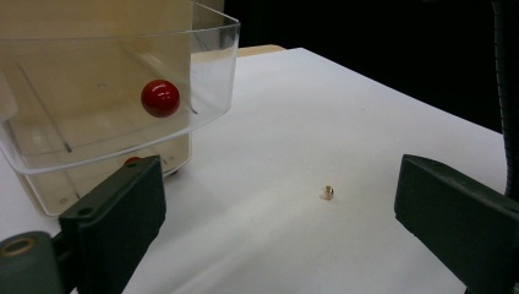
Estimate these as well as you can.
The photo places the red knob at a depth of 11.7 cm.
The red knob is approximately 1.6 cm in width.
